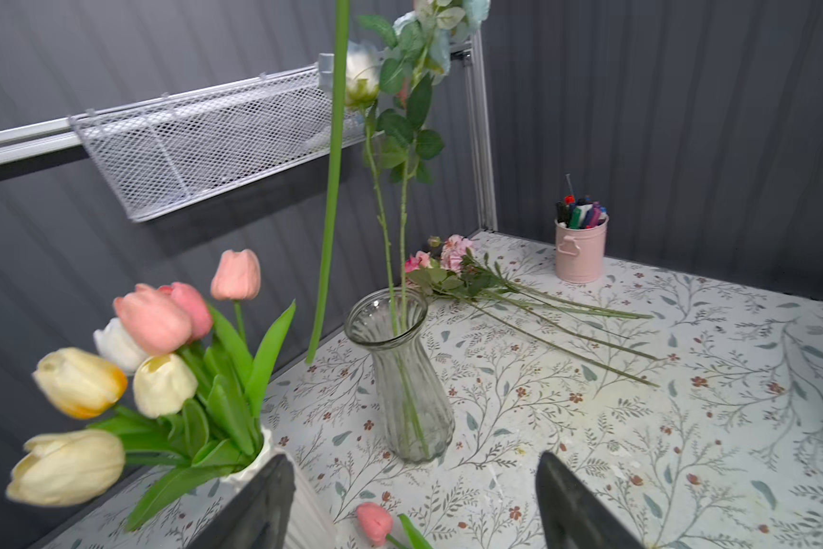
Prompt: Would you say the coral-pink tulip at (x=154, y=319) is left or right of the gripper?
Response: Easy: left.

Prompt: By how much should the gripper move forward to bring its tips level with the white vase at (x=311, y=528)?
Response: Around 13.5 cm forward.

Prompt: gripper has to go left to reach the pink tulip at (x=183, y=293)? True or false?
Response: True.

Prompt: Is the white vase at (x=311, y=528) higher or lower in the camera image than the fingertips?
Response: In the camera image, the white vase at (x=311, y=528) appears lower than the fingertips.

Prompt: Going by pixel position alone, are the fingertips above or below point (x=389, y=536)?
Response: In the image, the fingertips are above point (x=389, y=536).

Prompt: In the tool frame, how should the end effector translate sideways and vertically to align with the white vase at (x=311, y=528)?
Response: Move 10.7 cm to the left and 28.4 cm down.

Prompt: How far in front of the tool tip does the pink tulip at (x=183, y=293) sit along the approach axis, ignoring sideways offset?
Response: 14.3 cm more.

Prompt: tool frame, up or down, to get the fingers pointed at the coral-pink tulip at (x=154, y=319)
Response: Move down.

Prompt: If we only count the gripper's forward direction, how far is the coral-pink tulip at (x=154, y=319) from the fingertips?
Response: About 12.0 cm.

